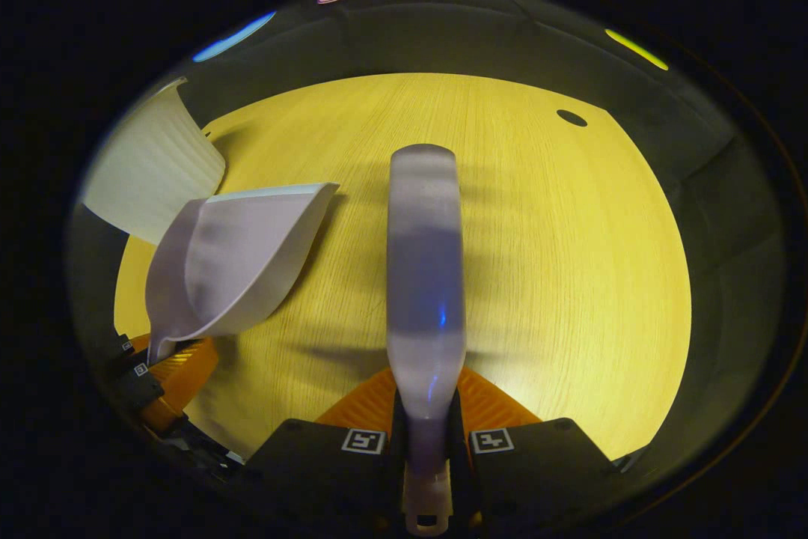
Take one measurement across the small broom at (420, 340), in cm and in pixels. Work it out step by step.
Actual span ~ 3.2 cm
Edge pixels: (387, 340), (464, 340)
Span in pixels = 464 - 387 = 77 px
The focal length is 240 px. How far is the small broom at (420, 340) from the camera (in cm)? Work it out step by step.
Distance from the camera = focal length * actual span / span in pixels = 240 * 3.2 / 77 = 10.0 cm
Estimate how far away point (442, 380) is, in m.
0.091
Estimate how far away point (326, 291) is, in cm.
16.8
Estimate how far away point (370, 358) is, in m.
0.155
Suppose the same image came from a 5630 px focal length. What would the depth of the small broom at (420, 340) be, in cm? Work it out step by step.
Distance from the camera = focal length * actual span / span in pixels = 5630 * 3.2 / 77 = 234.0 cm
